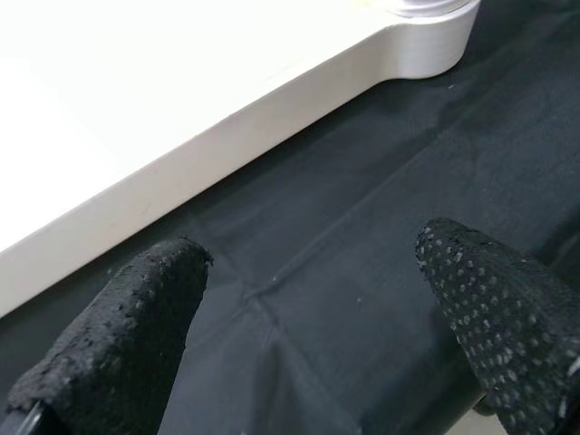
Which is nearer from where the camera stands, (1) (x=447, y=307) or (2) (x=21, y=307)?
(1) (x=447, y=307)

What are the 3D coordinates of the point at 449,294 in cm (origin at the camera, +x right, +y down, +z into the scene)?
(3.6, 1.9, 8.7)

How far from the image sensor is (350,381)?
16.7 cm

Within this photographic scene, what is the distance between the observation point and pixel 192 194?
0.647ft

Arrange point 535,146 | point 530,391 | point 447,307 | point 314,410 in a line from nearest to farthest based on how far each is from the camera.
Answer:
point 530,391, point 447,307, point 314,410, point 535,146

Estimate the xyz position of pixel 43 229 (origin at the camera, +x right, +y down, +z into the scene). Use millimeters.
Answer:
(-107, 6, 154)

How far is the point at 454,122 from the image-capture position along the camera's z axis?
0.227 metres

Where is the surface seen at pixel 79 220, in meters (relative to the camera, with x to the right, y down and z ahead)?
(-0.096, 0.002, 0.162)

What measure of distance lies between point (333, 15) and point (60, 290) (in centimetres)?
21.2

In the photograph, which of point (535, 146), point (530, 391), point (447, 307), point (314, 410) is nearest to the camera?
point (530, 391)

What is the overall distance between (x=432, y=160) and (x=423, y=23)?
0.252 ft

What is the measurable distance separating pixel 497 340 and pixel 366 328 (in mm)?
110

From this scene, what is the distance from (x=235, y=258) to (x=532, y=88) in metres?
0.214

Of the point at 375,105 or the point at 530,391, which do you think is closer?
the point at 530,391

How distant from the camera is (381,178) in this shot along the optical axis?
21.2 cm

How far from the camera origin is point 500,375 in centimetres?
7.0

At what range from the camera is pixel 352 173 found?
21.5 centimetres

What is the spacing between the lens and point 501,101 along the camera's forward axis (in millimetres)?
231

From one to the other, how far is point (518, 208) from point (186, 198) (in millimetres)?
177

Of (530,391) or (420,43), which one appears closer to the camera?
(530,391)

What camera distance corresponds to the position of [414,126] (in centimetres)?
22.8

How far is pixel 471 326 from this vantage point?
0.258 ft
